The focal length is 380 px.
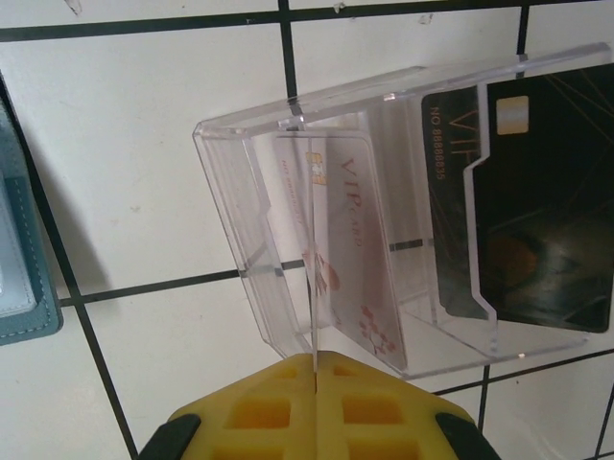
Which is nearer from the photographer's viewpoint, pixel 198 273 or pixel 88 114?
pixel 88 114

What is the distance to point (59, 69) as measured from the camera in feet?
0.425

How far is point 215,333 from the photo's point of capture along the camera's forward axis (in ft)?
0.582

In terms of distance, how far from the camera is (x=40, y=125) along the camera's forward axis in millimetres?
134

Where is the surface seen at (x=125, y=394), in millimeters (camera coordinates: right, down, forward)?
(-87, 77, 179)

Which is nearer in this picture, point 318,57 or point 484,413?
point 318,57

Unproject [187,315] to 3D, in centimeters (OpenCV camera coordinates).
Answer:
(-5.4, 3.7, 17.2)

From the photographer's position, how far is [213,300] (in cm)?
17.1

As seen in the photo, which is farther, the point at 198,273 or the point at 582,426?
the point at 582,426

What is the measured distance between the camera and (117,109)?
13.7 centimetres

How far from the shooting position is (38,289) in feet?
0.441

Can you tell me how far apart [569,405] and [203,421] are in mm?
283

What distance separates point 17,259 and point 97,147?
4.8 centimetres

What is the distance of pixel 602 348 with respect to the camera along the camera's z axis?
0.237 m

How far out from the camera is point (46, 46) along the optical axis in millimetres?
127

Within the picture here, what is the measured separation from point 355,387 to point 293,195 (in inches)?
3.81

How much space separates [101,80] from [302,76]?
0.239ft
